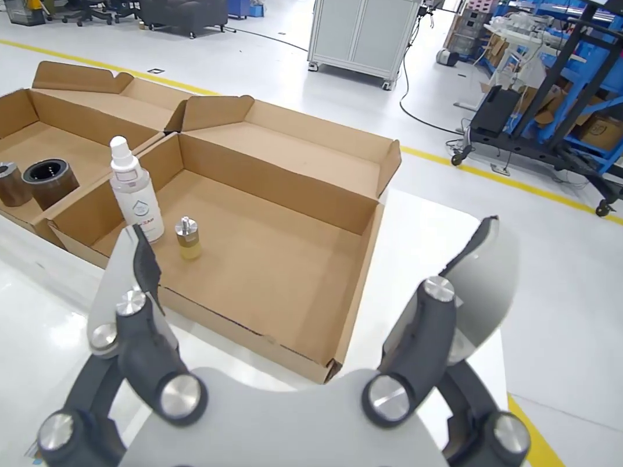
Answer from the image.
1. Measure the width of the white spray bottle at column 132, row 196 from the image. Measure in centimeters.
4.0
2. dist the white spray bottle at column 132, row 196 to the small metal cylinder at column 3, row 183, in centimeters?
20.9
